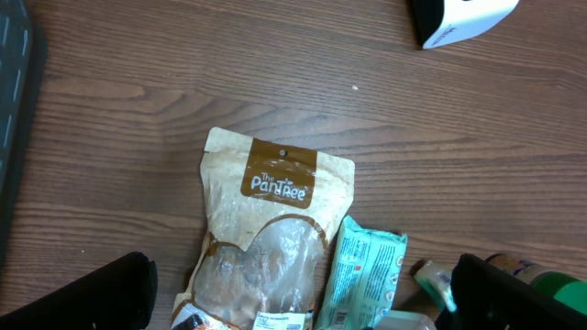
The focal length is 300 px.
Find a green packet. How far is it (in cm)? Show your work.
Location: (370, 252)
Endpoints: (331, 272), (396, 288)
Size in pixels = sqrt((396 - 331)**2 + (288 - 272)**2) = 67 px
Physical size ~ 7.2 cm
Depth = focal length * physical size / size in pixels = 300 * 7.2 / 67 = 32.2 cm
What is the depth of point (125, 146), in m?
0.289
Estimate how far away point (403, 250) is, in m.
0.312
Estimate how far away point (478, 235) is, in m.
0.357
